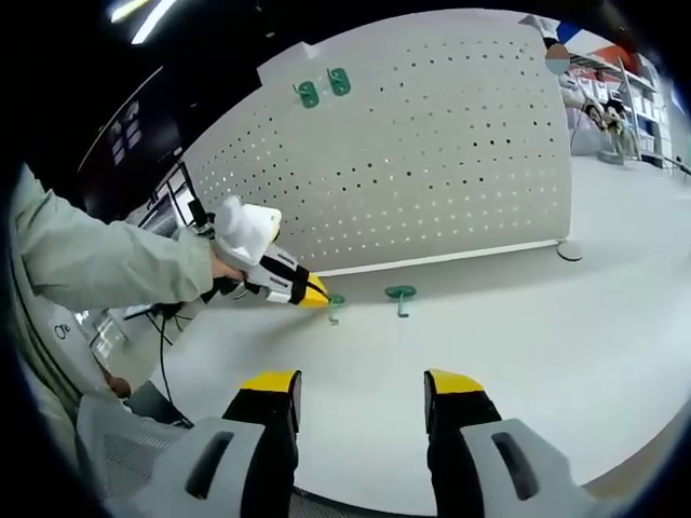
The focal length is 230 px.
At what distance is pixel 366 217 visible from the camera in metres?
0.36

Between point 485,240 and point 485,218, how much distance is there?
0.123 ft

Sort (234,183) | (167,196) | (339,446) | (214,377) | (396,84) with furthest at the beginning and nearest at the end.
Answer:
(167,196) > (234,183) > (214,377) > (396,84) > (339,446)

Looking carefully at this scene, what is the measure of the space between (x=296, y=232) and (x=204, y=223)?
2.77 metres

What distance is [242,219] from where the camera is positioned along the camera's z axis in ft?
0.71

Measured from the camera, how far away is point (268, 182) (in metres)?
0.36

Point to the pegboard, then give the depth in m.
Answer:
[432,151], 0.274 m

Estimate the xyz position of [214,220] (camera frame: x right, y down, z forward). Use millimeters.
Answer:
(-163, -50, 218)

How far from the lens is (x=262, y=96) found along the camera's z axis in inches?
10.63

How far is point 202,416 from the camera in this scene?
219mm

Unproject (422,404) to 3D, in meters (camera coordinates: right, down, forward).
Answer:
(0.061, 0.132, 0.182)

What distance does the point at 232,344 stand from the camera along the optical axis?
1.141 feet

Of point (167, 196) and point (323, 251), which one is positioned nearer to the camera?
point (323, 251)

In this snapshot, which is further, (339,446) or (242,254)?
(242,254)

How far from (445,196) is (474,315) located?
0.17 metres

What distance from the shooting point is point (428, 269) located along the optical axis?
0.36m

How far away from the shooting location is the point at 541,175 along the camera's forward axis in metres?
0.24

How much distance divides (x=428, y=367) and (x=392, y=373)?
1.52 inches
